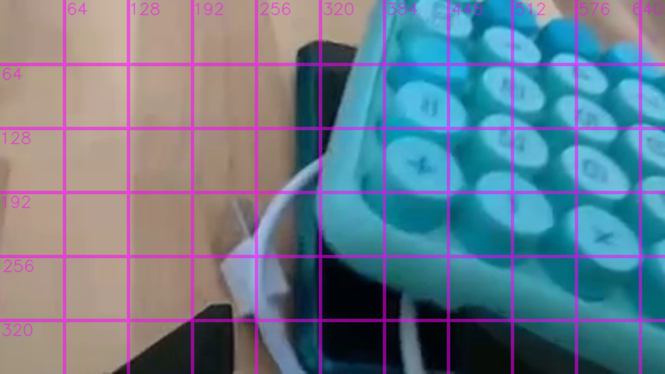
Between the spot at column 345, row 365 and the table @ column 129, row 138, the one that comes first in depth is the spot at column 345, row 365.
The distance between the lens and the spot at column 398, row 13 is 6.7 in.
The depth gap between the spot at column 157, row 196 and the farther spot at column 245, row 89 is 1.3 in.
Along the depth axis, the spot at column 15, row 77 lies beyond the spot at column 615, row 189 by 0.9 in.
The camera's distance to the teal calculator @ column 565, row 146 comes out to 5.6 in.
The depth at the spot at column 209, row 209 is 5.9 in.
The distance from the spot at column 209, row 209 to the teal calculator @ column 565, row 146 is 3.5 in.
